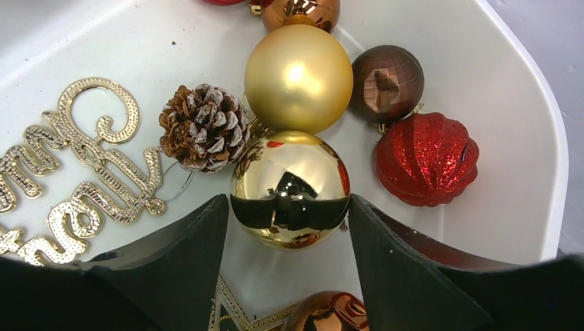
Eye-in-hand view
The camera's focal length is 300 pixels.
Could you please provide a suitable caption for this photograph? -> A gripper reaches for a decoration among holiday ornaments in a white bin.
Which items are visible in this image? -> The image contains several ball ornaments, a pine cone, gold decorative lettering, a white container and two dark gripper fingers.
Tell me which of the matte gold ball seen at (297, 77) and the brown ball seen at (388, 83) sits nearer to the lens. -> The matte gold ball
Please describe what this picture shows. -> Two dark gripper fingers are positioned around a mirror-like ornament inside a white container of festive decorations.
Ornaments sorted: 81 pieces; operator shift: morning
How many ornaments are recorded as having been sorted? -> 81 pieces
